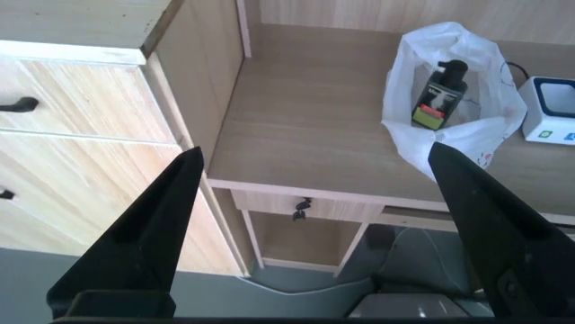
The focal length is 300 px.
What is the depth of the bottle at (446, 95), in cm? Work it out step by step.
Actual span ≈ 6.2 cm
Edges: (426, 84), (458, 102)
Apparent span = sqrt((458 - 426)^2 + (102 - 84)^2) = 37 px
Depth = focal length * actual span / apparent span = 300 * 6.2 / 37 = 50.3 cm
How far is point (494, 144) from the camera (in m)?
0.47
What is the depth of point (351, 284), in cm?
106.8
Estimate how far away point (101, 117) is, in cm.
36.9
